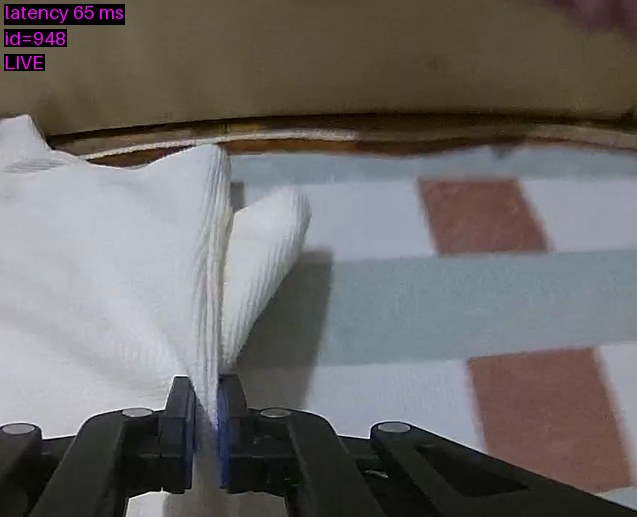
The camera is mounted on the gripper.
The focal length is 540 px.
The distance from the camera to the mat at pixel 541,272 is twenty-seven centimetres.
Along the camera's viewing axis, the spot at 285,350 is twenty-three centimetres out.
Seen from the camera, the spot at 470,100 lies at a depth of thirty-eight centimetres.
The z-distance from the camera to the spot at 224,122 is thirty-seven centimetres.
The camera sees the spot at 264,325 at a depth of twenty-four centimetres.
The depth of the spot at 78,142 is thirty-five centimetres.
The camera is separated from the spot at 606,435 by twenty-one centimetres.
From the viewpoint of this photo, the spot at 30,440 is eight centimetres away.
